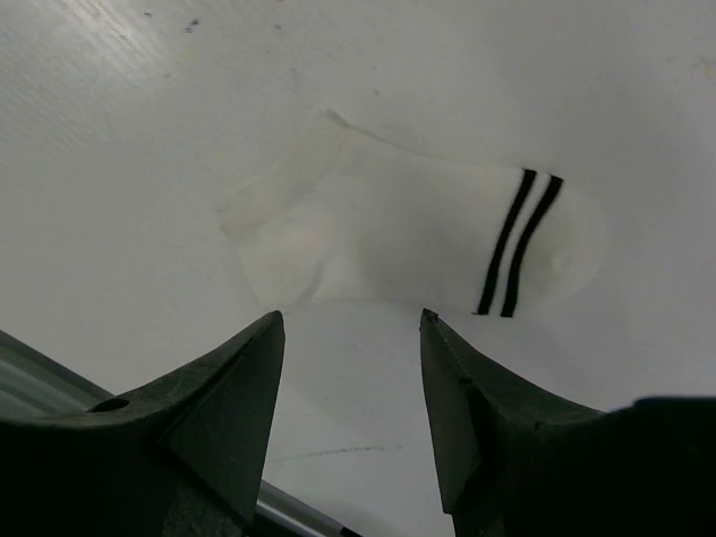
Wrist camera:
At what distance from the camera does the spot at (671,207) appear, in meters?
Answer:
0.229m
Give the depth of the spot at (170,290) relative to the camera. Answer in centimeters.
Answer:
22.6cm
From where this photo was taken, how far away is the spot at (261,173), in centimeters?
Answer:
20.2cm
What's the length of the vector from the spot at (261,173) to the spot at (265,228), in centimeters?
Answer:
2.6cm
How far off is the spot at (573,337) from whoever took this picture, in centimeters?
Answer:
26.4cm
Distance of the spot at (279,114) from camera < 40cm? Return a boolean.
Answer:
true
